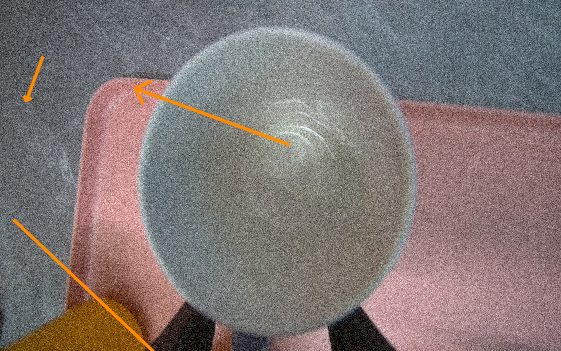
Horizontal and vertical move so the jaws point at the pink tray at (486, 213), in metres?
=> 0.133 right, 0.011 up
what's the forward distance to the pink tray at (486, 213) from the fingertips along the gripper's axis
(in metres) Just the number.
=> 0.034
